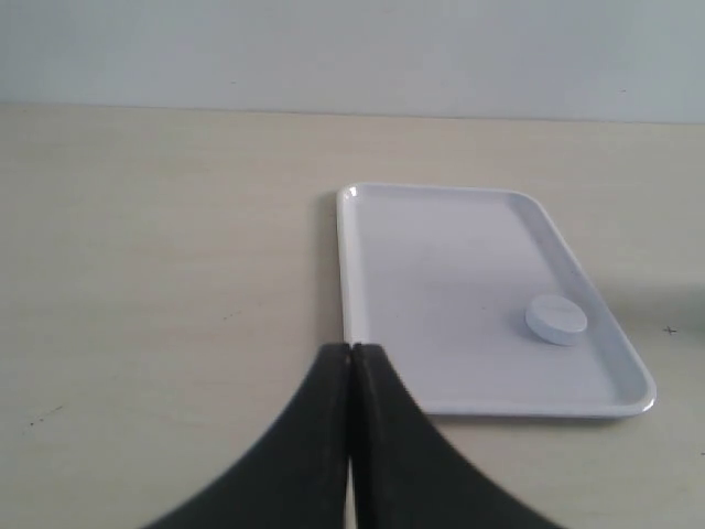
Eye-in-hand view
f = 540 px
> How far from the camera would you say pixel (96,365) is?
31.8 centimetres
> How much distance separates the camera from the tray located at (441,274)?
41.7 centimetres
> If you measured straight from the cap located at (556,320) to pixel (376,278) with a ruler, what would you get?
12.8 centimetres
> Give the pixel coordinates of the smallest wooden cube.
I can't tell, because I don't see any smallest wooden cube.
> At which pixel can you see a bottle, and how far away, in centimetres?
I don't see any bottle in this image.
